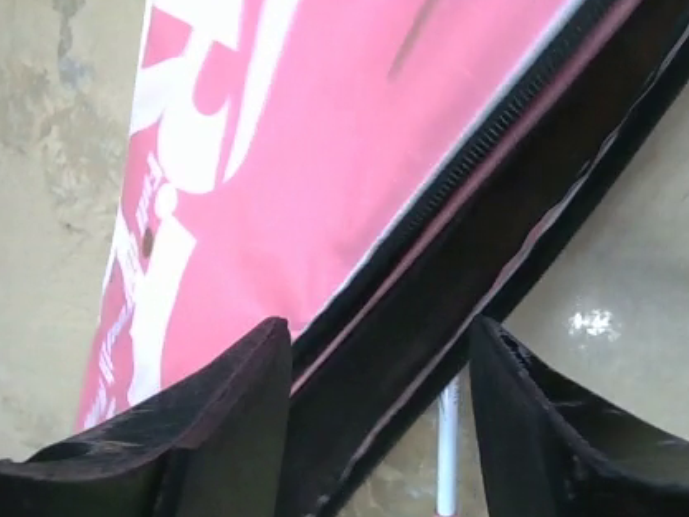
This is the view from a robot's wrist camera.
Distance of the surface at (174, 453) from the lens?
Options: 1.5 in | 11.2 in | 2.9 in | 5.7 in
2.9 in

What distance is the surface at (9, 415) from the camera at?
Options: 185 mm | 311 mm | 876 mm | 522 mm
522 mm

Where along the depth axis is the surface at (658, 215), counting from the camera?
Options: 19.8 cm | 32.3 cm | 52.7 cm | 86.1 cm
19.8 cm

